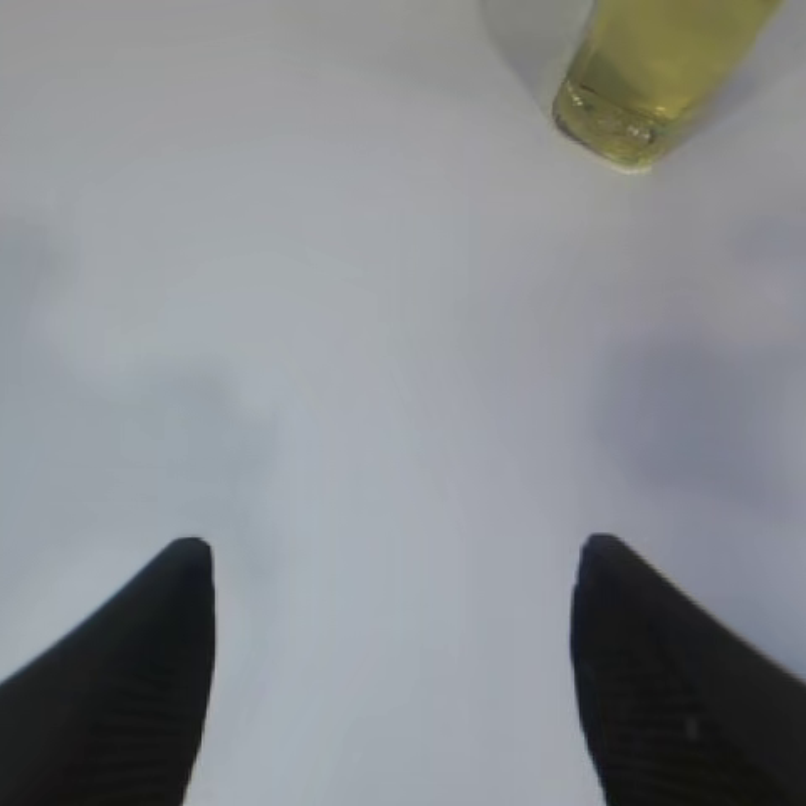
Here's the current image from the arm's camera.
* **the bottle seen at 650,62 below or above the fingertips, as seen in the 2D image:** Above.
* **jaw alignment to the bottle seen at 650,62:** Right: 0.10 m, then up: 0.07 m.
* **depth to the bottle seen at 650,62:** 0.33 m.
